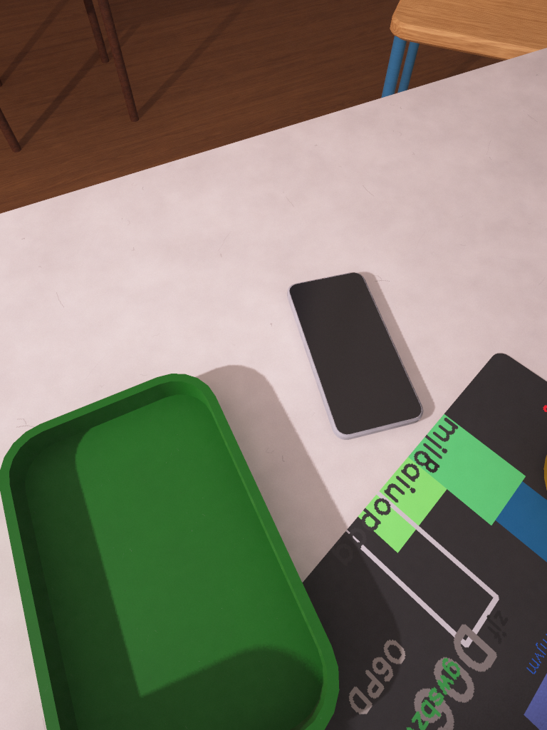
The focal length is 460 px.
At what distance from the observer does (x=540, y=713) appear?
10.54 inches

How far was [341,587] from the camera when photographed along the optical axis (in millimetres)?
299

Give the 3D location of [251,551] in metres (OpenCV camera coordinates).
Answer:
(-0.014, 0.124, 0.306)

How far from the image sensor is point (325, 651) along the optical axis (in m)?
0.260

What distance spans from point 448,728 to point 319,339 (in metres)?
0.265

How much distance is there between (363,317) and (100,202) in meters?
0.293

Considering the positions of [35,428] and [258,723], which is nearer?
[258,723]

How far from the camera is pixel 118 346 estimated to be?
0.387 m

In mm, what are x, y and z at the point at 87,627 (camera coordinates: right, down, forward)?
(-115, 162, 284)

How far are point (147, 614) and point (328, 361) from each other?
0.218 metres

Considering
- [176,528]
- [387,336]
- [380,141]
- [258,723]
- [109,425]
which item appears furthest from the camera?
[380,141]

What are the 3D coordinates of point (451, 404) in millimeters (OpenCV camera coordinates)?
(141, 31, 363)

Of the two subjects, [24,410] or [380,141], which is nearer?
[24,410]

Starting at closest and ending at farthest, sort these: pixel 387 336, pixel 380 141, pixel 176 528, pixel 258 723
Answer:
pixel 258 723 < pixel 176 528 < pixel 387 336 < pixel 380 141

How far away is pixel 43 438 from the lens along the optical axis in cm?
32.8

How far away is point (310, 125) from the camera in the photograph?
1.750 ft

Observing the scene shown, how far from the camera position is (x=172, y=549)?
30.7cm

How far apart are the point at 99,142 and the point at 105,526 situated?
4.843ft

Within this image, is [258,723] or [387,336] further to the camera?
[387,336]

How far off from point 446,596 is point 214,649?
0.493 ft

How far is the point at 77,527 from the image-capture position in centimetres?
31.3

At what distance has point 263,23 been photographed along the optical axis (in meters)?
1.831

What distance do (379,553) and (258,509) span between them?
3.48 inches
